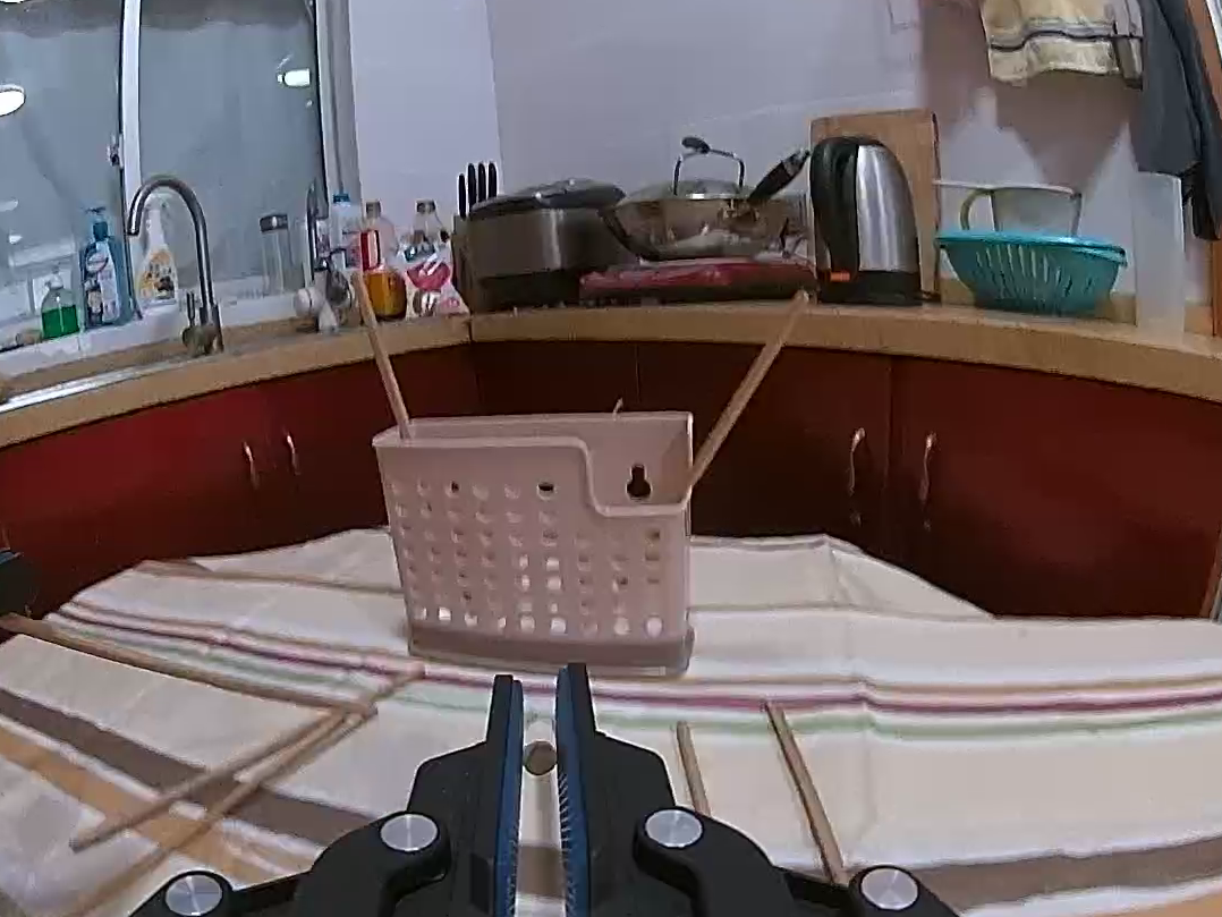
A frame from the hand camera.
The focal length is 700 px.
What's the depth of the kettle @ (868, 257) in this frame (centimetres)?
75.4 centimetres
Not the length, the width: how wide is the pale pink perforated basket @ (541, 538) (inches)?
7.1 inches
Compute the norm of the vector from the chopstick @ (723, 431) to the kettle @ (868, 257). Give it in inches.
23.0 inches
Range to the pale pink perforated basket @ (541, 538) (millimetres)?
393 millimetres
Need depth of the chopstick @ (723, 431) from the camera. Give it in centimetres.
35.4 centimetres
